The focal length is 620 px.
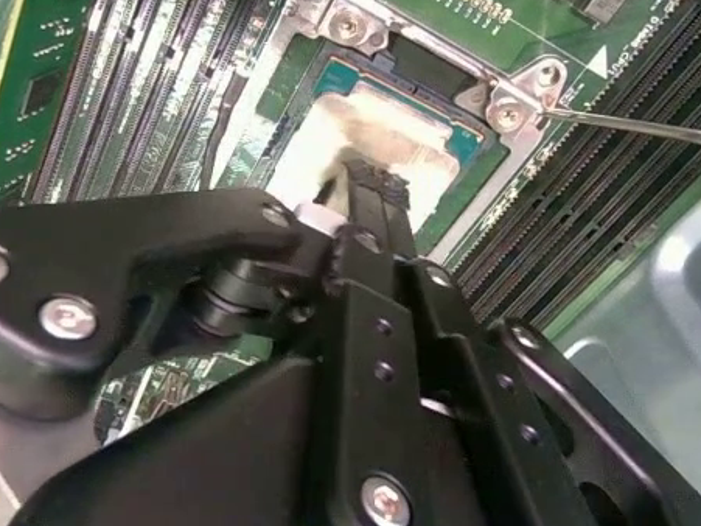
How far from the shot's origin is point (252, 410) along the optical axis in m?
0.074

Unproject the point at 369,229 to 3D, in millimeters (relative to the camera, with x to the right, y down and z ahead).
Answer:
(4, -7, 132)

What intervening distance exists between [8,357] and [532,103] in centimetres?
13.2

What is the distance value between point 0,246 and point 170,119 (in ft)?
0.312

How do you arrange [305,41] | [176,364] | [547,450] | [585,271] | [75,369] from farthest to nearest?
1. [176,364]
2. [585,271]
3. [305,41]
4. [547,450]
5. [75,369]

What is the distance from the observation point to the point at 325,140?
15.7 cm

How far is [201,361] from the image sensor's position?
0.706ft

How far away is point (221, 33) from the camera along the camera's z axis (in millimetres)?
145

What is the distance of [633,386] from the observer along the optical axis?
0.589 feet

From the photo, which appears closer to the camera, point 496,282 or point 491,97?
point 491,97

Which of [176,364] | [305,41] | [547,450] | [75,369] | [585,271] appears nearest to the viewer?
[75,369]

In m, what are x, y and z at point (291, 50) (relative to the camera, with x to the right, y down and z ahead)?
(-0.015, -0.052, 0.149)

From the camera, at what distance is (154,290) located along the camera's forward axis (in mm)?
92

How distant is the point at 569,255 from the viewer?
188mm

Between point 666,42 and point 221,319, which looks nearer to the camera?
point 221,319

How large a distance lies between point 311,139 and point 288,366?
8.5 cm

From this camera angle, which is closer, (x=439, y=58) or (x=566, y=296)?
(x=439, y=58)

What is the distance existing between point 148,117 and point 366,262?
7.8 centimetres

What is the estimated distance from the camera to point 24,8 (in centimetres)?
11.0

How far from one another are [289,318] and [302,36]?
0.241 feet

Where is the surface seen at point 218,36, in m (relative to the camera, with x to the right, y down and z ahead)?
(-0.032, -0.055, 0.146)

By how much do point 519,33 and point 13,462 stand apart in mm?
138

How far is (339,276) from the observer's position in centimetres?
10.6
